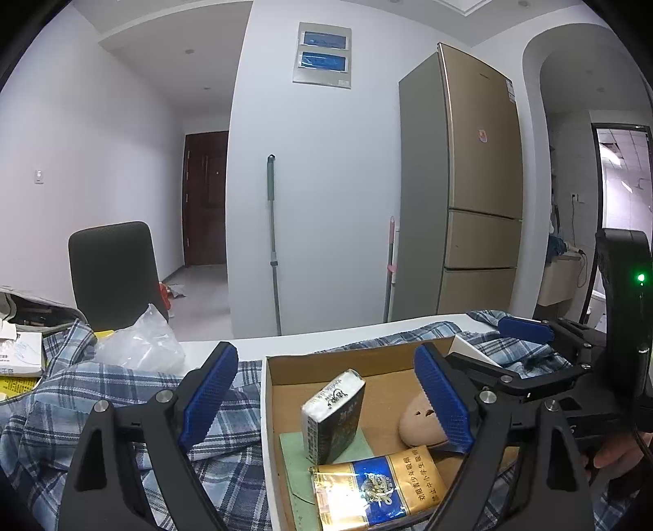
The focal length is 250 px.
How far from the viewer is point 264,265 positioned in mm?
1281

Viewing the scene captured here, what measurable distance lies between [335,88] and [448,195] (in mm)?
858

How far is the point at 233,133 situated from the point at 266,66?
451 millimetres

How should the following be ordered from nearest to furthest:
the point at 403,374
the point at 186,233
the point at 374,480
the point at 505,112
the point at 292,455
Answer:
the point at 374,480 < the point at 292,455 < the point at 403,374 < the point at 505,112 < the point at 186,233

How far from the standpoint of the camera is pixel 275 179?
1186mm

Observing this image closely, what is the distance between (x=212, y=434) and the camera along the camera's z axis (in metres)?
0.160

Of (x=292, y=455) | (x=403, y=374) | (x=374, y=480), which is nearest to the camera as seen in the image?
(x=374, y=480)

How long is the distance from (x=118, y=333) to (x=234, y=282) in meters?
1.098

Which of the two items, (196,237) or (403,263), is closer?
(403,263)

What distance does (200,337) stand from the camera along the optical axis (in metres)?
1.725

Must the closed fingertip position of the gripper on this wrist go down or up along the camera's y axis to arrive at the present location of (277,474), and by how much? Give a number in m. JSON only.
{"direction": "down", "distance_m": 0.105}

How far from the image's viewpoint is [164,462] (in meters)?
0.042

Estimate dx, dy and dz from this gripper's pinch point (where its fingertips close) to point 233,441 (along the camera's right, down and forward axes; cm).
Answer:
(-7.6, 10.1, 3.2)

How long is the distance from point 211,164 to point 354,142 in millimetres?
2980

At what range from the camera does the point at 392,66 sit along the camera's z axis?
110.3 centimetres

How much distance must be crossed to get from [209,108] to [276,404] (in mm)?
3975

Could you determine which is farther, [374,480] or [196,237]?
[196,237]

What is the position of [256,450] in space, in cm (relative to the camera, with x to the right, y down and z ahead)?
(-5.9, 14.7, 16.8)

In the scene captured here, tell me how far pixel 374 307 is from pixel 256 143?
1137 mm

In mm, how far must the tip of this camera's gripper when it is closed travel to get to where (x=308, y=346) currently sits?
232

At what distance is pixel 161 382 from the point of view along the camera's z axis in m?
0.174

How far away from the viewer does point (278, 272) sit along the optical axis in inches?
51.25

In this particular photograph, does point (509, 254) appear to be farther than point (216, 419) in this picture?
Yes

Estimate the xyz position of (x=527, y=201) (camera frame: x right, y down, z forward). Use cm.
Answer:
(121.1, -44.4, 109.8)

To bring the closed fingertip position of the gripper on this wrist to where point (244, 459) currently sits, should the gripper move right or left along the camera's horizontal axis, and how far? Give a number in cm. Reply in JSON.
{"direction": "left", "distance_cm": 6.7}

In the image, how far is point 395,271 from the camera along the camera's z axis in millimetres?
1440

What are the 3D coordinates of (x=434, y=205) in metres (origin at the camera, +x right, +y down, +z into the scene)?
(0.477, -0.310, 1.006)
